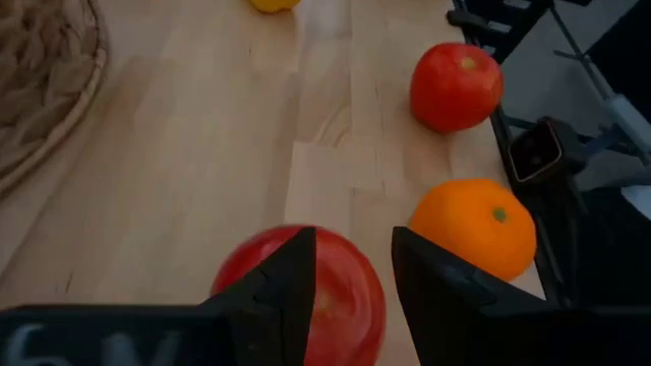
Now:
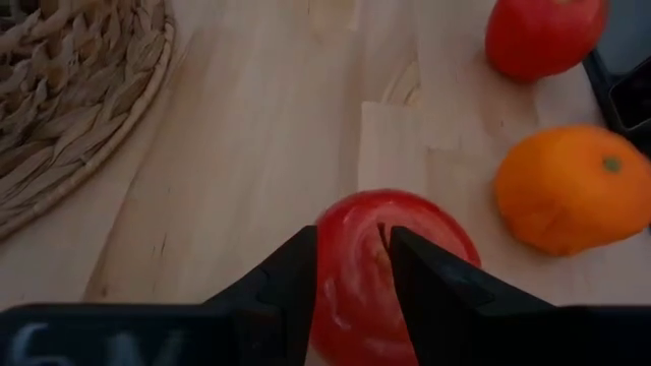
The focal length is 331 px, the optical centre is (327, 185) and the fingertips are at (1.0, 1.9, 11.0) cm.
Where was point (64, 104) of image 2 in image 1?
out of view
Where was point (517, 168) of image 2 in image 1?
[427, 214]
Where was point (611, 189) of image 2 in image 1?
[500, 237]
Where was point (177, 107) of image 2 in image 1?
[102, 136]
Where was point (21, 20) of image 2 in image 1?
out of view
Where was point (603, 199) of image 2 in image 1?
[492, 246]
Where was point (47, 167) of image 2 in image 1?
out of view
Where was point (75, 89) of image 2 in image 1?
out of view
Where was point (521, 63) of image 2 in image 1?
[438, 117]
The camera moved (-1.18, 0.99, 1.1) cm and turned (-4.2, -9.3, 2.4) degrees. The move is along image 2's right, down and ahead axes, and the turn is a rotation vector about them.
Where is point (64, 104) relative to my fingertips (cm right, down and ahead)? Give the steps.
In image 1: out of view, so can't triangulate
Estimated depth ~ 18.7 cm
Right of the camera ~ -15.1 cm
Down from the camera ~ -4.7 cm
From the fingertips = (right, down, depth) - fingertips = (-15.1, -4.7, 18.7) - (1.0, 1.9, 11.0) = (-16.1, -6.6, 7.7) cm
Would the fingertips close on that exact spot? no
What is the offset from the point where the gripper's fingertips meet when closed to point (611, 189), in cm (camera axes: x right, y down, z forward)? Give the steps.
In image 1: (500, 237)
Lens distortion: small, but the shift is too small to rely on once the turn is undone
Estimated depth ~ 16.3 cm
Right of the camera ~ 14.2 cm
Down from the camera ~ 0.2 cm
From the fingertips = (right, down, depth) - fingertips = (14.2, 0.2, 16.3) - (1.0, 1.9, 11.0) = (13.2, -1.7, 5.3) cm
Would the fingertips close on that exact spot? no
